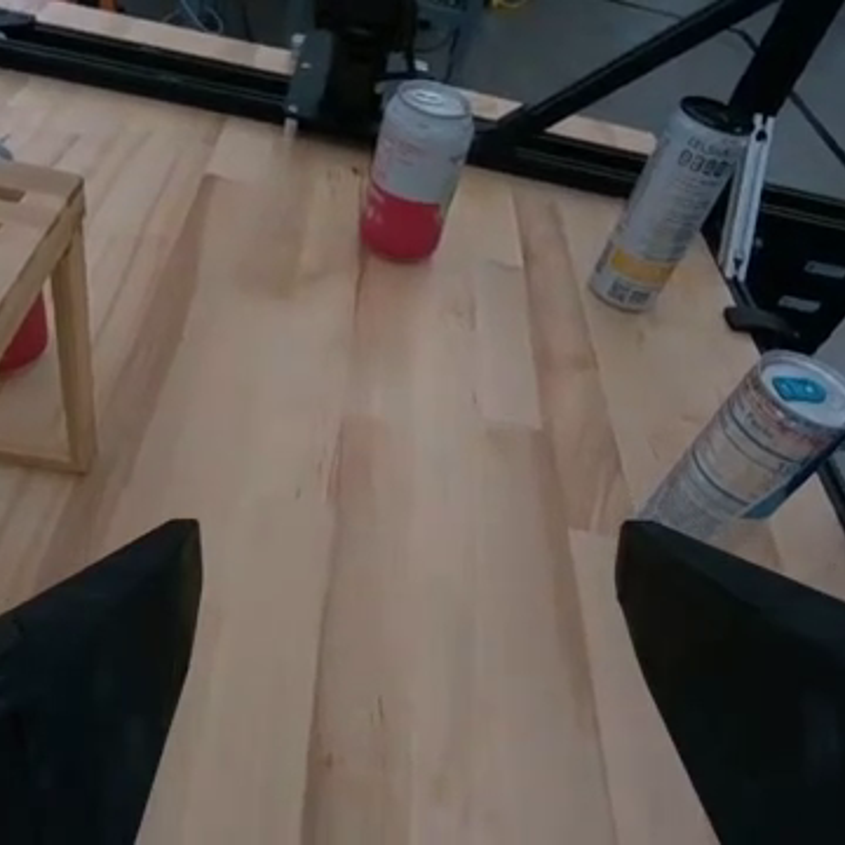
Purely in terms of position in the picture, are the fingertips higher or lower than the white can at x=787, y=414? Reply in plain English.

In the picture, the fingertips appear lower than the white can at x=787, y=414.

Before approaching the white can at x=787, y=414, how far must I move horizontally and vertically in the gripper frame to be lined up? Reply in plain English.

It's 0.188 m right and 0.056 m down in the gripper's frame.

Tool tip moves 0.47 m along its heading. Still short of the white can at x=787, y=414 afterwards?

No

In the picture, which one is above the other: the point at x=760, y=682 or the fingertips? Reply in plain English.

In the picture, the fingertips are above the point at x=760, y=682.

